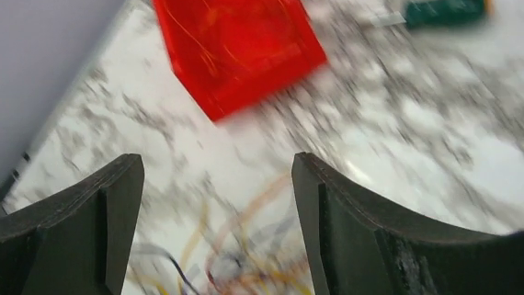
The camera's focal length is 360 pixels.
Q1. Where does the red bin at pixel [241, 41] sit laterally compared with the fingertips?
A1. For the red bin: 0.7 inches right.

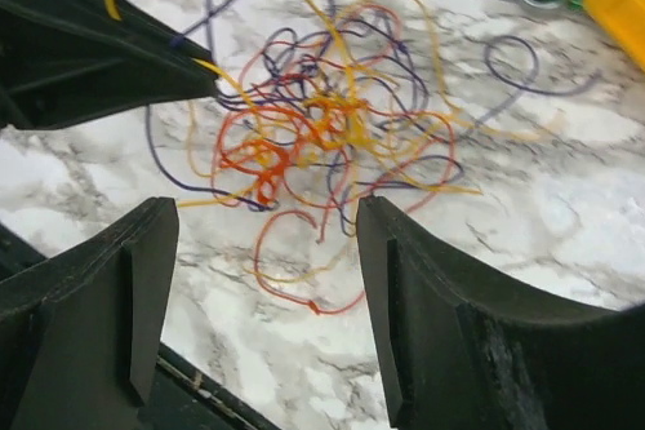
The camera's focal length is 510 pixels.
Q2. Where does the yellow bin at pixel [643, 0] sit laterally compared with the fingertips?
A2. For the yellow bin: 8.2 inches right.

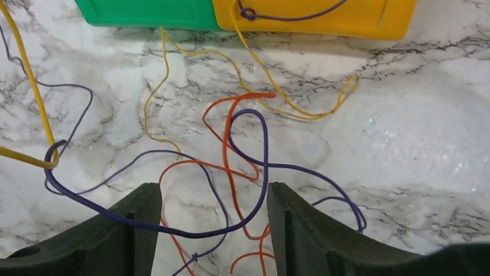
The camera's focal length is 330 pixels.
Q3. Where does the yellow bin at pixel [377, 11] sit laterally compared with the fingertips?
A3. For the yellow bin: 3.6 inches right.

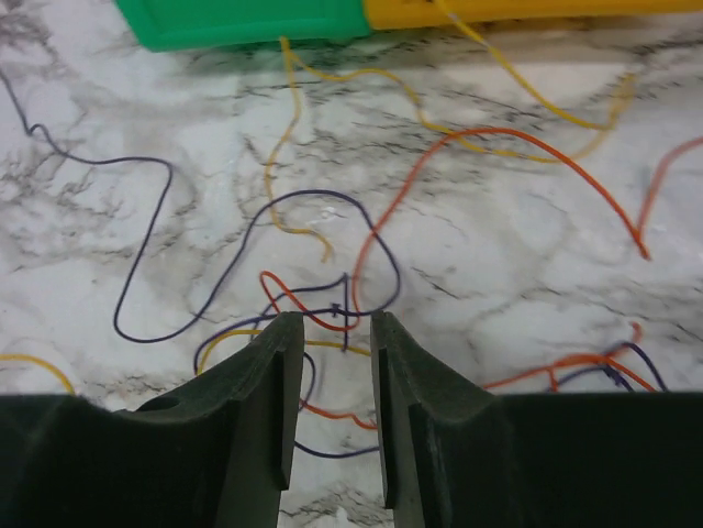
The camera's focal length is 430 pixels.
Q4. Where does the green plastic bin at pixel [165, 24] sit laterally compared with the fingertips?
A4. For the green plastic bin: 3.3 inches left.

